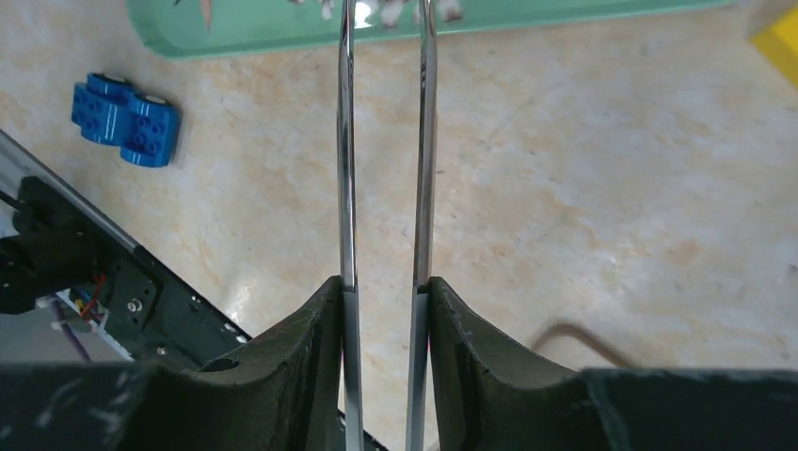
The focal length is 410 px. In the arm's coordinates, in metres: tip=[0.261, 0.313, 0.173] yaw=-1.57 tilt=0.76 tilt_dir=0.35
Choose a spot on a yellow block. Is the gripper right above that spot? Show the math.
Yellow block: pixel (774, 41)
Going straight down, the gripper lands at: (460, 222)
Error right in the image ≈ 0.163 m
Error up in the image ≈ 0.105 m
Image right, in the arm's axes = (cos(yaw), sin(yaw)) = (cos(-1.57), sin(-1.57)) = (0.001, -1.000)
Image up, in the arm's axes = (-sin(yaw), cos(yaw)) = (1.000, 0.001)
Move = error right × image right + error up × image up = 0.163 × (0.001, -1.000) + 0.105 × (1.000, 0.001) = (0.105, -0.163) m
Target = tip + move = (0.261, 0.313) + (0.105, -0.163) = (0.366, 0.150) m
Length of the move = √(0.105² + (-0.163)²) = 0.194 m
Lined up (within 0.02 m)? 0.194 ≥ 0.02, so no
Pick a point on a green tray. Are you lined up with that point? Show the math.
Green tray: pixel (256, 25)
Going straight down, the gripper lands at: (460, 222)
Error right in the image ≈ -0.158 m
Error up in the image ≈ 0.146 m
Image right, in the arm's axes = (cos(yaw), sin(yaw)) = (cos(-1.57), sin(-1.57)) = (0.001, -1.000)
Image up, in the arm's axes = (-sin(yaw), cos(yaw)) = (1.000, 0.001)
Move = error right × image right + error up × image up = -0.158 × (0.001, -1.000) + 0.146 × (1.000, 0.001) = (0.146, 0.158) m
Target = tip + move = (0.261, 0.313) + (0.146, 0.158) = (0.407, 0.471) m
Length of the move = √(0.146² + 0.158²) = 0.215 m
Lined up (within 0.02 m)? 0.215 ≥ 0.02, so no
